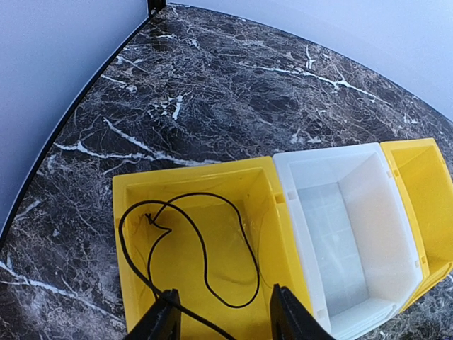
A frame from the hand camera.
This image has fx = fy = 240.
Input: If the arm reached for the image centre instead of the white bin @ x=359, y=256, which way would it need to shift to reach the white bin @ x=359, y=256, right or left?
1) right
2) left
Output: 1
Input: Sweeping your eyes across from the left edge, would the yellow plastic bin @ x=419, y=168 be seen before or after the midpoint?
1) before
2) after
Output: 2
